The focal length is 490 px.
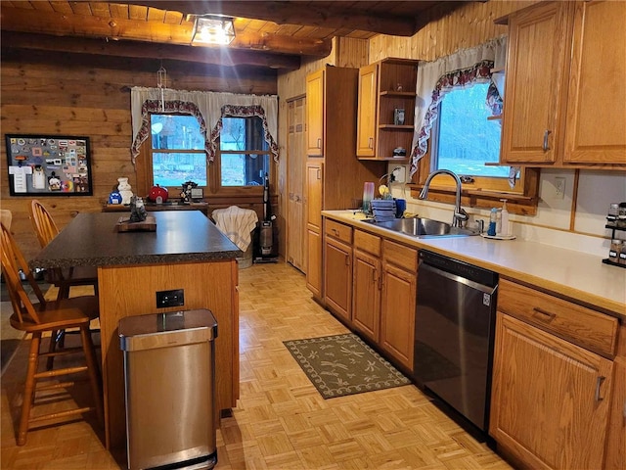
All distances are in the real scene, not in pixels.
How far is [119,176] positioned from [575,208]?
486 cm

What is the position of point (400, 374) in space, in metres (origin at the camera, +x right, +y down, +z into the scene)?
(0.55, 0.88, 3.08)

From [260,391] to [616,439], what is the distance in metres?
1.79

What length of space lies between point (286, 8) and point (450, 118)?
4.80ft

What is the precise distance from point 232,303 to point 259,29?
313 centimetres

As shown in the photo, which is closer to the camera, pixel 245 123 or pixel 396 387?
pixel 396 387

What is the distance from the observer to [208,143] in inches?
235

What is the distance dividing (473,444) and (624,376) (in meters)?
0.93

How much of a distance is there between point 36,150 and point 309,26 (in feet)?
10.9

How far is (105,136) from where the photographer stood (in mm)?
5594

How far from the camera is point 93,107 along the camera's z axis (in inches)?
217

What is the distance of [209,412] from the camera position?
6.92 ft

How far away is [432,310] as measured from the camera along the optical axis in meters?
2.64

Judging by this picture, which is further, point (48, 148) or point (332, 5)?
point (48, 148)

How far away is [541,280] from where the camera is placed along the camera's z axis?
1921mm

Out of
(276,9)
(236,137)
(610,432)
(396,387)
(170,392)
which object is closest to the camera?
(610,432)

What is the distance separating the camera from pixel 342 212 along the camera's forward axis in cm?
410

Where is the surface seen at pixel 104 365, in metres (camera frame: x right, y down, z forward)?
(-0.94, 0.59, 2.21)

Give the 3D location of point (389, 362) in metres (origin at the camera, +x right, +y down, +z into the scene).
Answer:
(0.51, 0.85, 3.25)

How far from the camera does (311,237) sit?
4.54 metres

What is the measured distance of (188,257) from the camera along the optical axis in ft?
7.25

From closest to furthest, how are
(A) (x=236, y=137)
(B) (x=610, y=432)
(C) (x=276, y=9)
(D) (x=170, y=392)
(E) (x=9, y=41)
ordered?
1. (B) (x=610, y=432)
2. (D) (x=170, y=392)
3. (C) (x=276, y=9)
4. (E) (x=9, y=41)
5. (A) (x=236, y=137)

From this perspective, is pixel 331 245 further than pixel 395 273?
Yes
